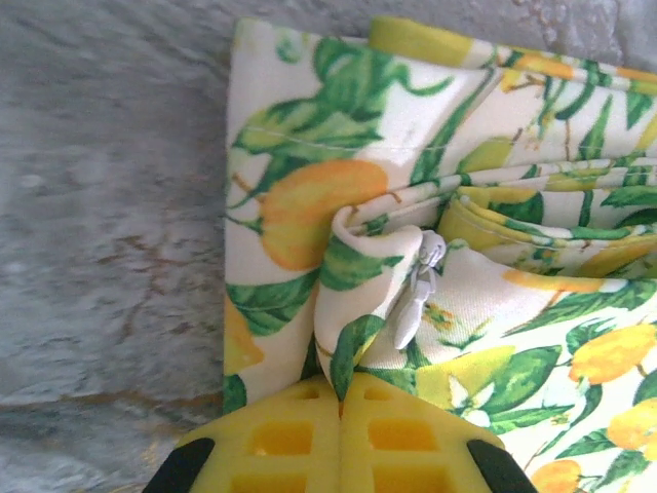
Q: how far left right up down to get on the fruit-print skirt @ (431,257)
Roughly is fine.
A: I'd say 2 cm right and 4 cm up.
